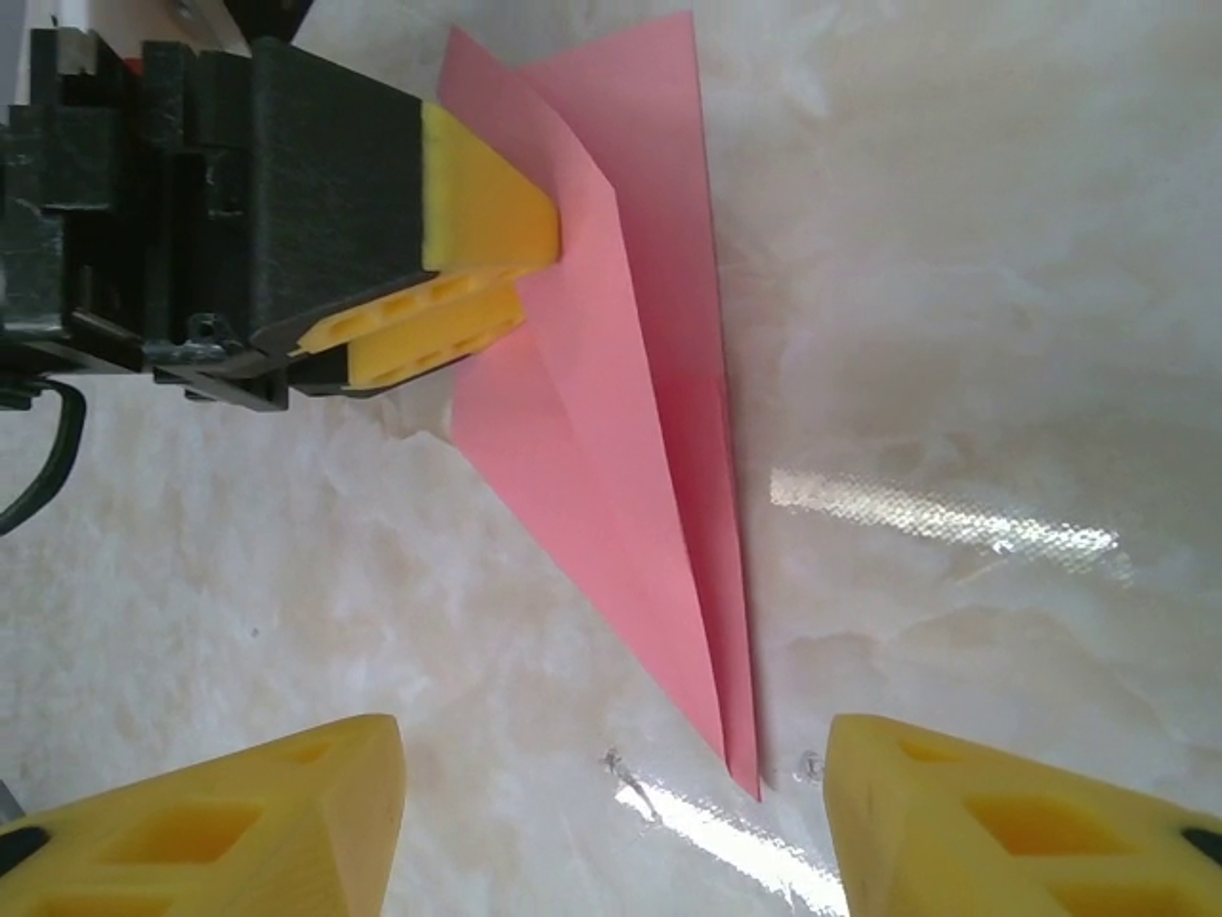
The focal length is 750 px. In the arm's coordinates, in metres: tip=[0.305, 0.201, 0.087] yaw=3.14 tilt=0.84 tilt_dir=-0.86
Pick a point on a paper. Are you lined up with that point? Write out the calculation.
Paper: pixel (592, 482)
Spot straight below the gripper: (834, 680)
Offset right in the picture ≈ -0.061 m
Offset up in the picture ≈ 0.046 m
Picture right, in the arm's axes = (cos(yaw), sin(yaw)) = (cos(3.14), sin(3.14)) = (-1.000, 0.002)
Picture up, in the arm's axes = (-sin(yaw), cos(yaw)) = (-0.002, -1.000)
Move = offset right × picture right + offset up × picture up = -0.061 × (-1.000, 0.002) + 0.046 × (-0.002, -1.000) = (0.061, -0.046) m
Goal = tip + move = (0.305, 0.201) + (0.061, -0.046) = (0.366, 0.155) m
Distance to move = √(0.061² + (-0.046)²) = 0.076 m
Lined up (within 0.02 m)? 0.076 ≥ 0.02, so no
